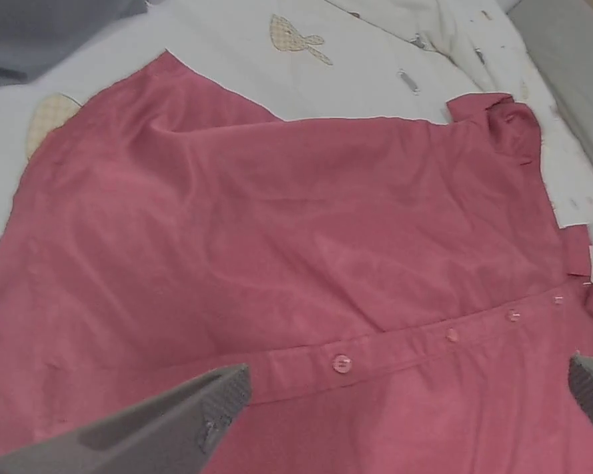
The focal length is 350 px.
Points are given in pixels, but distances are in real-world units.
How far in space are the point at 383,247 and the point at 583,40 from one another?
1254 mm

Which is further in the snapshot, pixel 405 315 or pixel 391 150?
pixel 391 150

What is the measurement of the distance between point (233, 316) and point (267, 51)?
26.1cm

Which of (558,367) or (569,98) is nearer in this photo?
(558,367)

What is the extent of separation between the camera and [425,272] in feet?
0.891

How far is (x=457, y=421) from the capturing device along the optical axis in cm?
22.2

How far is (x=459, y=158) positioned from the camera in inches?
14.35

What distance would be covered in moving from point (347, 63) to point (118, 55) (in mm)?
258

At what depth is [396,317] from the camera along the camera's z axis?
0.247 metres

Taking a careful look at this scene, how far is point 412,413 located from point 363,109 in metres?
0.299

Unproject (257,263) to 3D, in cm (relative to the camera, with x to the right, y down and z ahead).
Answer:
(-2.4, 1.6, 21.4)

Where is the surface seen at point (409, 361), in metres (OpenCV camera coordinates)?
(0.076, 0.090, 0.233)

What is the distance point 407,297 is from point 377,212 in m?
0.072

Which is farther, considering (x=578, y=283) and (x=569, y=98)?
(x=569, y=98)

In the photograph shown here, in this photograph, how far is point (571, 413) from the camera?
0.264m

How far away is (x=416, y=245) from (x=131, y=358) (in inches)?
8.60

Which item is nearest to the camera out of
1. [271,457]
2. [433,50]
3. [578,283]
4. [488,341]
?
[271,457]

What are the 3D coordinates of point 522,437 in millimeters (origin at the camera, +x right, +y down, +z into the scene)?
(179, 182, 234)

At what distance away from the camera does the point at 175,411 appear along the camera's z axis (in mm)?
76

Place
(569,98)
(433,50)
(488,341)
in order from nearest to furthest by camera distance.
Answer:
(488,341) < (433,50) < (569,98)

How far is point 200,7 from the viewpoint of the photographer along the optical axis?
12.21 inches

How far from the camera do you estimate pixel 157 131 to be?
213 mm

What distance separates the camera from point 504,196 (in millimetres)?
389
